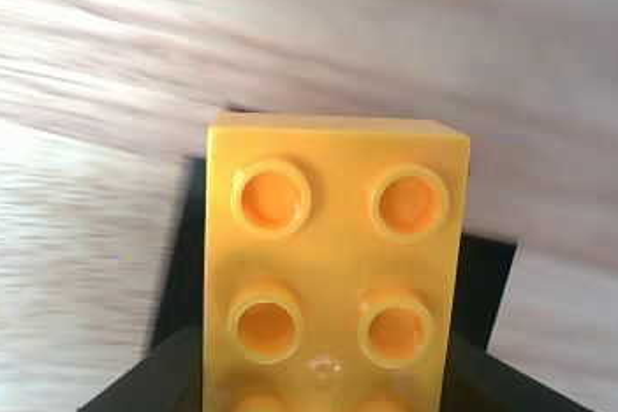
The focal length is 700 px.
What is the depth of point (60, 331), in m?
0.150
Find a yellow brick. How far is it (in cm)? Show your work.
Pixel: (333, 213)
Edge pixels: (204, 343), (445, 352)
Size in the image = √((445 - 204)² + (352 - 343)²) = 241 px
Real size ≈ 3.2 cm
Depth = focal length × real size / size in the image = 700 × 3.2 / 241 = 9.3 cm
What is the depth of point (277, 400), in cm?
9.1
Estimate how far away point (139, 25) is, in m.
0.141
